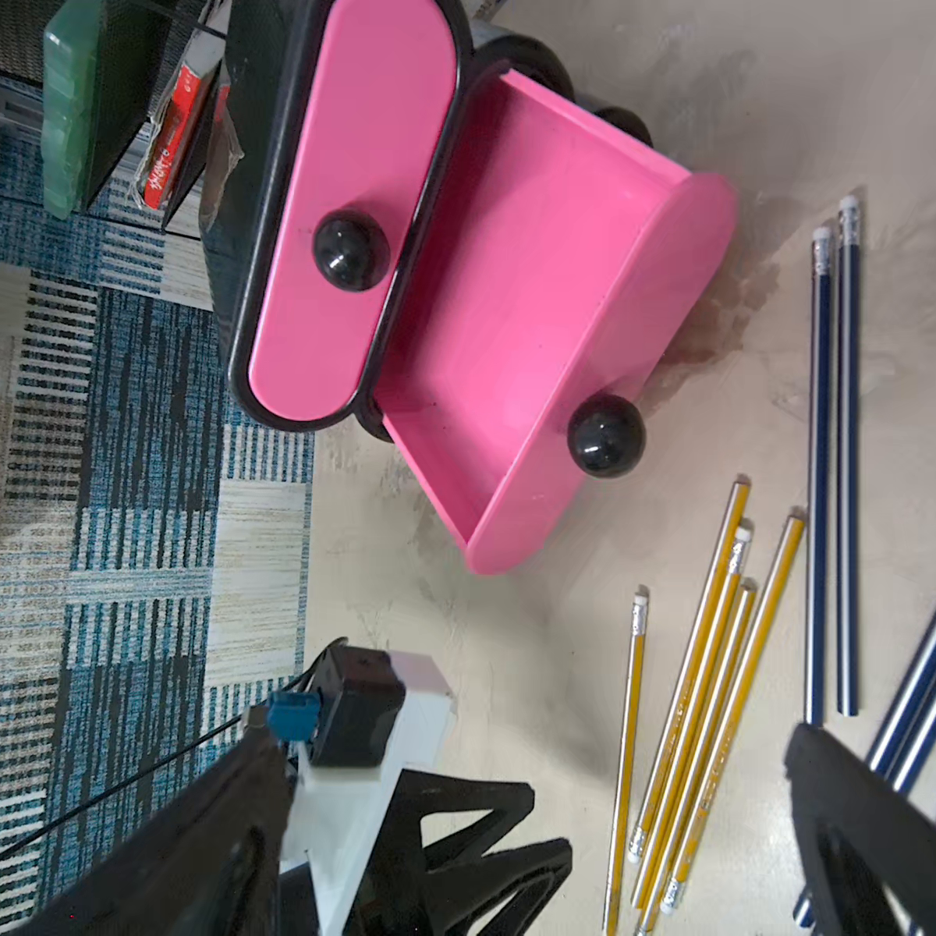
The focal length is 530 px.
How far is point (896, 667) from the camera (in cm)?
19.4
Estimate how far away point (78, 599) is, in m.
0.617
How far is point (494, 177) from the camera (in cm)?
28.4
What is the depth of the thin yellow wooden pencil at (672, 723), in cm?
25.9
